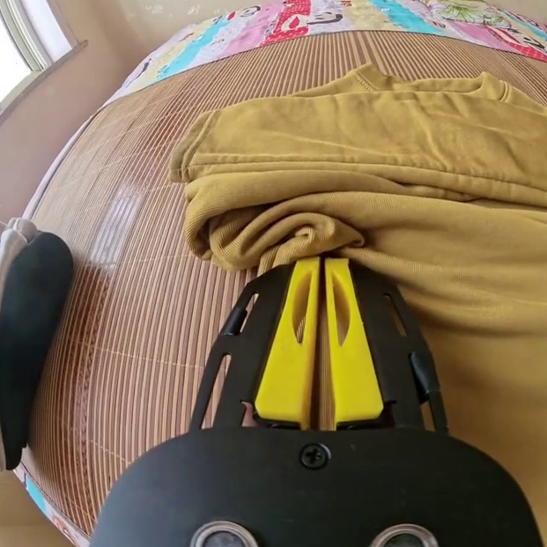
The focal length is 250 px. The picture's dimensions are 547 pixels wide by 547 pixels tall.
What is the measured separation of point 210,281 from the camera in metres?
0.22

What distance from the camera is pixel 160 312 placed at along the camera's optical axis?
22.6 centimetres

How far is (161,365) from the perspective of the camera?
0.20 m

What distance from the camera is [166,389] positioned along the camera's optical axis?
0.630 feet

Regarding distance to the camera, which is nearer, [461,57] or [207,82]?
[461,57]

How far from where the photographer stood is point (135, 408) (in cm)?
19.6

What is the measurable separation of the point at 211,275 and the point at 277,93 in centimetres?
30.0

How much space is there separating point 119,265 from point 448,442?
0.33 metres

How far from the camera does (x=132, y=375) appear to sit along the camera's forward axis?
210mm

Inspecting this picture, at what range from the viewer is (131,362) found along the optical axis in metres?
0.22

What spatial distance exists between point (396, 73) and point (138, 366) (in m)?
0.51

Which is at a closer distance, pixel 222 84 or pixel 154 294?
pixel 154 294

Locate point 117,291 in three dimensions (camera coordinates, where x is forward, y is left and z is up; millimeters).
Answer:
(259, 179, -22)

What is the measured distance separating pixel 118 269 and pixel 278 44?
595 millimetres

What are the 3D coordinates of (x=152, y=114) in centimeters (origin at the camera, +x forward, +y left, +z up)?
(45.0, 27.9, 33.4)

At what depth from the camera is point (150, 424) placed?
7.29 inches

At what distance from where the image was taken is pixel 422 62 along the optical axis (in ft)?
0.93

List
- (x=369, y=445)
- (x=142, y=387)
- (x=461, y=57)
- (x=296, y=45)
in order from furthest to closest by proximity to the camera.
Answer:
(x=296, y=45), (x=461, y=57), (x=142, y=387), (x=369, y=445)

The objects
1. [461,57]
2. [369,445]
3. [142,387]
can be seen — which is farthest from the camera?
[461,57]

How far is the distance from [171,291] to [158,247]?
6.1 cm

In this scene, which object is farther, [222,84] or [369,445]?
[222,84]

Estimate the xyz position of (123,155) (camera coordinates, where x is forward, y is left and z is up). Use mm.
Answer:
(405, 295, 214)
